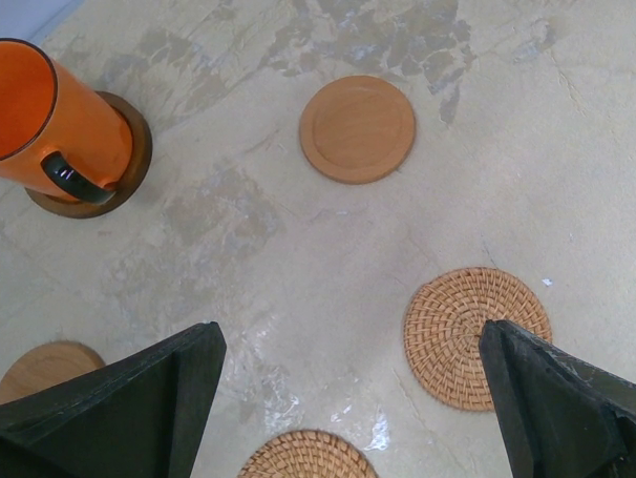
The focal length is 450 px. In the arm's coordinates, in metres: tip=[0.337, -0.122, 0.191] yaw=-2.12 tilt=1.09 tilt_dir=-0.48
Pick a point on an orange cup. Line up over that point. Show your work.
Orange cup: pixel (75, 157)
Where the gripper would land: (398, 355)
Error right in the image ≈ -0.211 m
Error up in the image ≈ 0.128 m
Image right, in the arm's axes = (cos(yaw), sin(yaw)) = (cos(-2.12), sin(-2.12)) = (-0.522, -0.853)
Image up, in the arm's axes = (-sin(yaw), cos(yaw)) = (0.853, -0.522)
Move = error right · image right + error up · image up = -0.211 · (-0.522, -0.853) + 0.128 · (0.853, -0.522) = (0.219, 0.113) m
New position = tip + move = (0.337, -0.122) + (0.219, 0.113) = (0.556, -0.009) m
Distance to move = √(0.219² + 0.113²) = 0.246 m
Already lined up (within 0.02 m)? 0.246 ≥ 0.02, so no
